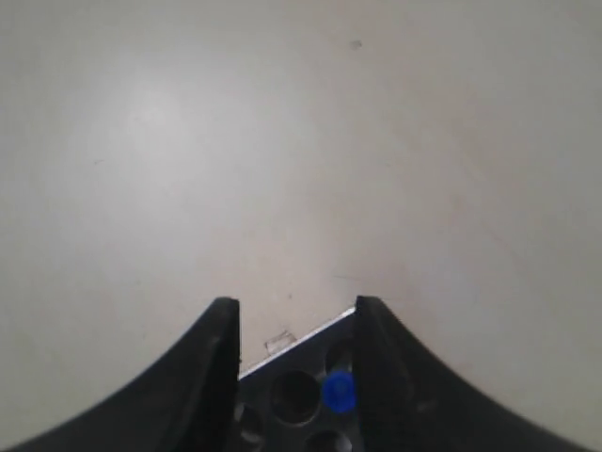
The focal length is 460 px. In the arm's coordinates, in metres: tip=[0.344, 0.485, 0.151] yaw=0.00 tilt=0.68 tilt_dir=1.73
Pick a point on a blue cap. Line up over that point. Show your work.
Blue cap: at (339, 392)
Where the gripper would land: (317, 341)
Gap right in the picture ≈ 0.009 m
Gap up in the picture ≈ -0.018 m
Picture right, in the arm's axes = (cos(yaw), sin(yaw)) = (cos(0.00), sin(0.00)) = (1.000, 0.000)
Picture up, in the arm's axes = (-sin(yaw), cos(yaw)) = (0.000, 1.000)
Move = gap right * picture right + gap up * picture up = 0.009 * (1.000, 0.000) + (-0.018) * (0.000, 1.000) = (0.009, -0.018) m
New position = tip + move = (0.344, 0.485) + (0.009, -0.018) = (0.353, 0.467) m
Length of the move = sqrt(0.009^2 + (-0.018)^2) = 0.02012 m
Already lined up (within 0.02 m)? 0.02012 >= 0.02, so no
